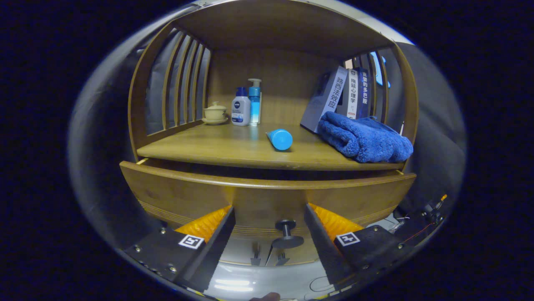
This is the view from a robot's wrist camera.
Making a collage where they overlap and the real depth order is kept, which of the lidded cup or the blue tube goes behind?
The lidded cup
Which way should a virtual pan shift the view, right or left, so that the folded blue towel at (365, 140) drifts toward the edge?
Left
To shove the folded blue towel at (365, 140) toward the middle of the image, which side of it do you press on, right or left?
Right
